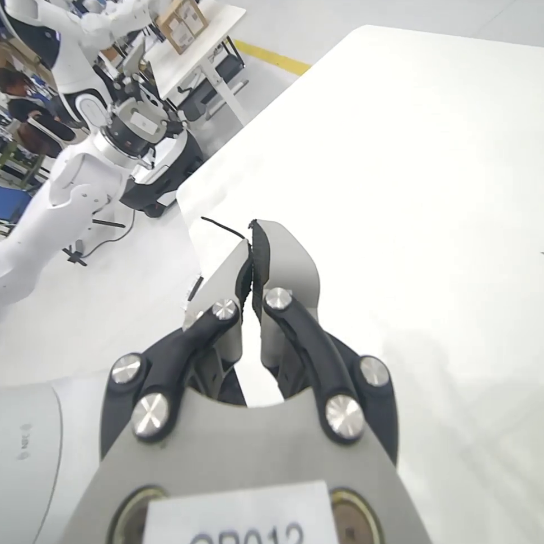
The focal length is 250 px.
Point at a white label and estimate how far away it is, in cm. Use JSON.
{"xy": [276, 517], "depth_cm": 4.3}
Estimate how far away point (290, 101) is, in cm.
56.5
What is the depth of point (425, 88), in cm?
39.8
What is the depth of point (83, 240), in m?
2.590
